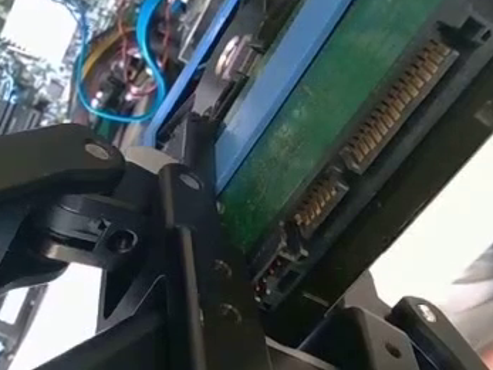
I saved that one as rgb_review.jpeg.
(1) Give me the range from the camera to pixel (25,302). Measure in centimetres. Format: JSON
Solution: {"estimate_cm": 41.5}
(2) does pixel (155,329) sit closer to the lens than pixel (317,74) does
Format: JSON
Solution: {"estimate": true}
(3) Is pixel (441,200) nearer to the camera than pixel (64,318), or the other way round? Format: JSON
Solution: {"estimate": "pixel (64,318)"}
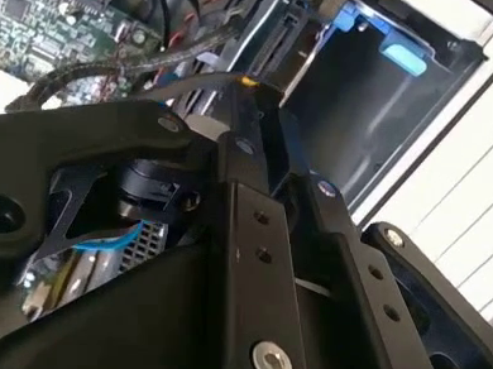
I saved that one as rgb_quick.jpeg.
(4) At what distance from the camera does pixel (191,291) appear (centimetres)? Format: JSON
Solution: {"estimate_cm": 8.5}
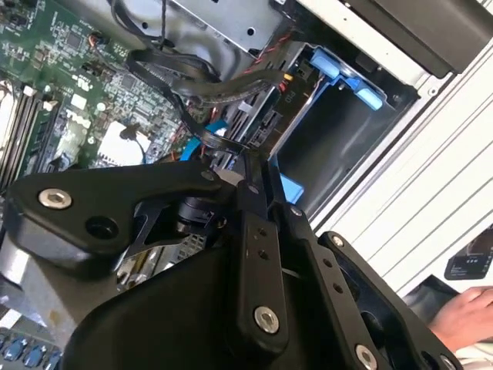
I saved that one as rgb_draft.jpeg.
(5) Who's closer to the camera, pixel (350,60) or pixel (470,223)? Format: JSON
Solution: {"estimate": "pixel (350,60)"}
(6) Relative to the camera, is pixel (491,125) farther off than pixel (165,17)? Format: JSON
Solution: {"estimate": true}
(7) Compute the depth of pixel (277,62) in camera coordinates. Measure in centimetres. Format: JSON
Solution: {"estimate_cm": 19.3}
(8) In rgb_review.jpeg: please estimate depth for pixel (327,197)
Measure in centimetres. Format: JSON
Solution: {"estimate_cm": 10.7}
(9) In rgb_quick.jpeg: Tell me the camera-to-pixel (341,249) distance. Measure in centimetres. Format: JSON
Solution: {"estimate_cm": 10.4}
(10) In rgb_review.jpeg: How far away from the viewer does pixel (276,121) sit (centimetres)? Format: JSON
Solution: {"estimate_cm": 12.9}
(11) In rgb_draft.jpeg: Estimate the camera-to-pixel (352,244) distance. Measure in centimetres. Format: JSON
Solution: {"estimate_cm": 41.0}
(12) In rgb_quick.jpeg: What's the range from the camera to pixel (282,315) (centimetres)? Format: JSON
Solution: {"estimate_cm": 7.9}
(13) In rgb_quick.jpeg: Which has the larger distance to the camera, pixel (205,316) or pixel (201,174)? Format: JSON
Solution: {"estimate": "pixel (201,174)"}
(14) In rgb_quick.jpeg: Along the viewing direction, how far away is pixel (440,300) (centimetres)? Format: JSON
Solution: {"estimate_cm": 10.9}
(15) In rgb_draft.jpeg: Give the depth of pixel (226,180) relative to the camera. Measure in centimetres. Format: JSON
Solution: {"estimate_cm": 12.7}
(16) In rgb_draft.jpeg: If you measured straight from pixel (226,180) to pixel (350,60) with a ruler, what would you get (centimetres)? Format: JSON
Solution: {"estimate_cm": 10.3}
